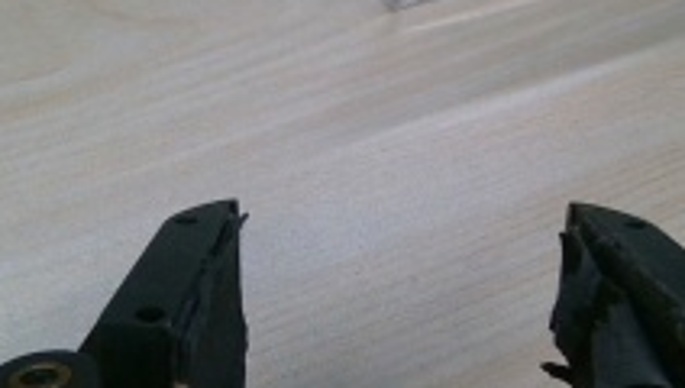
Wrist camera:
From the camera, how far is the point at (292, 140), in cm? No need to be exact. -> 16 centimetres
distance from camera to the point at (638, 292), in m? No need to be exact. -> 0.08 metres
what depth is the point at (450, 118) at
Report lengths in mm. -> 172 millimetres
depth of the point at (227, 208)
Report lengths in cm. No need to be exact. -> 10 centimetres
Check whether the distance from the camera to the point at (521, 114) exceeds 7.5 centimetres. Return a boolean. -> True
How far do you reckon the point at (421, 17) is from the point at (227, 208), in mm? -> 108 millimetres
